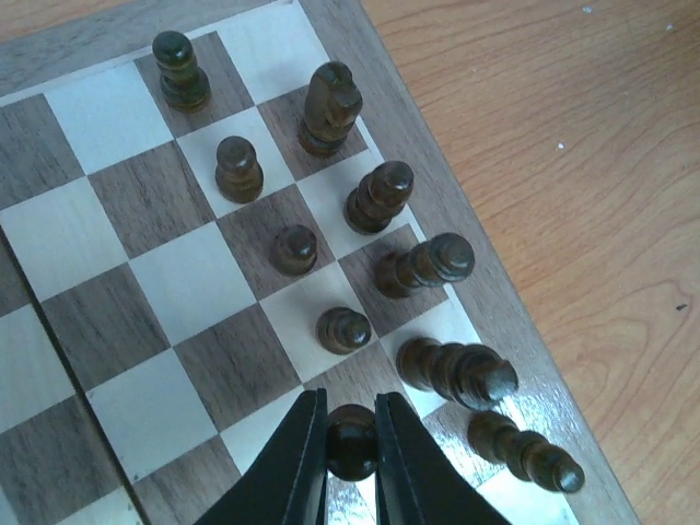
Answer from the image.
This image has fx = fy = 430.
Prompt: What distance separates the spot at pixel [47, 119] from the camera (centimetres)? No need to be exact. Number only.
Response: 14

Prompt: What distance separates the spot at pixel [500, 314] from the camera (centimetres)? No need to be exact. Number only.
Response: 16

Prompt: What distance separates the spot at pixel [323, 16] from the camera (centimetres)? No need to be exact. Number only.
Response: 16

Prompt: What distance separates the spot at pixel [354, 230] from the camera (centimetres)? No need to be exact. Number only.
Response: 15

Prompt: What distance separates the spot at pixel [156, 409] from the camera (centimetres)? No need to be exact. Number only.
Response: 13

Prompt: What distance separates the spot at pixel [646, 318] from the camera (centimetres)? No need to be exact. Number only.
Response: 20

